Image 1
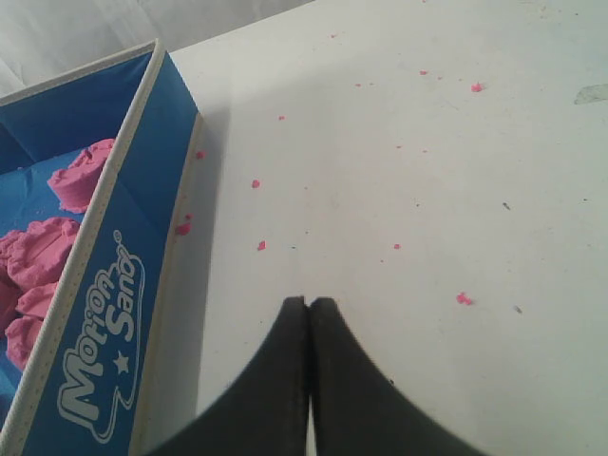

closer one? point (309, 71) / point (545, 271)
Point (545, 271).

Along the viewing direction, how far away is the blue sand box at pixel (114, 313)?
258 mm.

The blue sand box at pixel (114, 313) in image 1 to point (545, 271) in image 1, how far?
236 mm.

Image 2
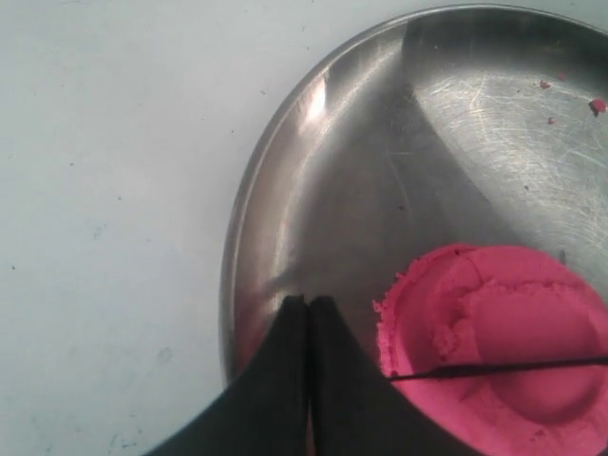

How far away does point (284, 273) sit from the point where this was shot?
147 mm.

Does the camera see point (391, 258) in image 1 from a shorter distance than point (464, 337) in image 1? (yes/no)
No.

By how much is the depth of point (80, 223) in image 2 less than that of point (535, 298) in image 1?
101 mm.

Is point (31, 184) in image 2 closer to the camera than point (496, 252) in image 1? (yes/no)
Yes.

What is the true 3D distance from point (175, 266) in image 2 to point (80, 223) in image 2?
32 mm.

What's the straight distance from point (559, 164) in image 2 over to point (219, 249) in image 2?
145 mm.

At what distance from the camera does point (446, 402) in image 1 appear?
222 mm.

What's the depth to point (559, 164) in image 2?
197 mm.

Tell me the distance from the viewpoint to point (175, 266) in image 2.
146 mm.

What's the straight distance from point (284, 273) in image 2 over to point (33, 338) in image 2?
72 mm.

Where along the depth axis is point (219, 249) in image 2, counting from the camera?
150 mm.

